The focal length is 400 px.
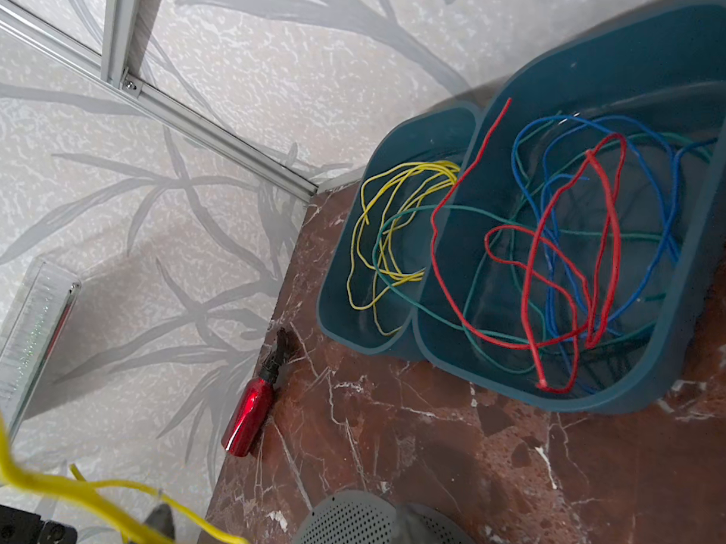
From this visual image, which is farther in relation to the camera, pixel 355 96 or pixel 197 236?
pixel 197 236

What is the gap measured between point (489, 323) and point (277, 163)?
536 mm

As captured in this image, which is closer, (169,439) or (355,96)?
(355,96)

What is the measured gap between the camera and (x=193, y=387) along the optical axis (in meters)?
0.694

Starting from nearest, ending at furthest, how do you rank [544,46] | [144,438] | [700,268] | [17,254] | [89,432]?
1. [700,268]
2. [544,46]
3. [17,254]
4. [89,432]
5. [144,438]

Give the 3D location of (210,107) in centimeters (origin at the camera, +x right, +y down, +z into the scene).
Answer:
(-25.8, -25.9, 64.8)

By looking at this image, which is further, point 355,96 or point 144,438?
point 144,438

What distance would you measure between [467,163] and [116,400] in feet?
2.080

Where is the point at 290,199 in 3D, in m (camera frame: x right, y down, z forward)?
(-0.154, -0.138, 0.814)

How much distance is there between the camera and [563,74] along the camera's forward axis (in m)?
0.357

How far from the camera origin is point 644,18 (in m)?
0.309

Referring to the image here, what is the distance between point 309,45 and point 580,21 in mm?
260

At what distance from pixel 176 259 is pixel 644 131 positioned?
2.075 ft

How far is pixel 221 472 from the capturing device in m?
0.653

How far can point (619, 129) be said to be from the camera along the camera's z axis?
0.358 meters

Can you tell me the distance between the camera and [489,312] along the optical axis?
1.224 ft

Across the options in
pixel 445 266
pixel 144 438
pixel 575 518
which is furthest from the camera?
pixel 144 438

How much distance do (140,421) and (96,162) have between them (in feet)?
1.392

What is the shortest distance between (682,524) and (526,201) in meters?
0.229

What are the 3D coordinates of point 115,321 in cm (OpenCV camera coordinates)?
(-42.5, 7.9, 61.5)

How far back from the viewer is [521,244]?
0.378 m

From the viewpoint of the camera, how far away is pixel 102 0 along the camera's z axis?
473mm

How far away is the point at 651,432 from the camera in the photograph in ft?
0.912
